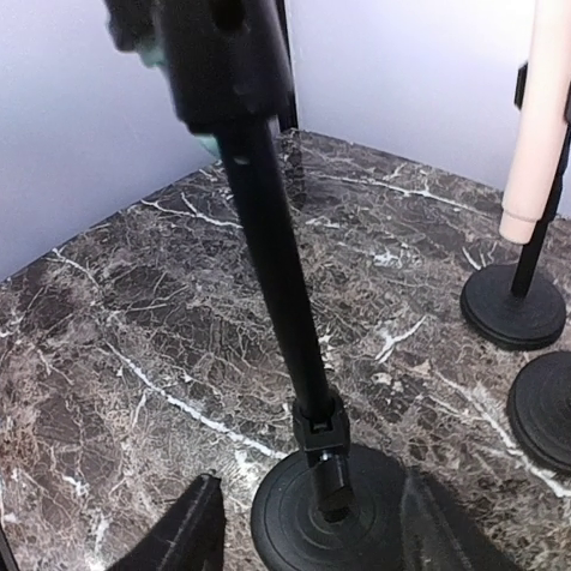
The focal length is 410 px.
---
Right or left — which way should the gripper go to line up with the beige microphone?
right

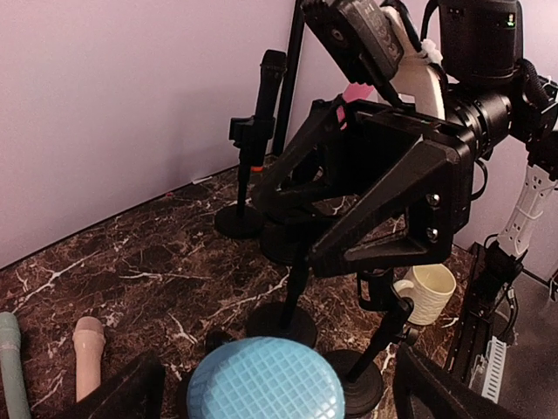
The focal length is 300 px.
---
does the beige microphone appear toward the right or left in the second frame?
left

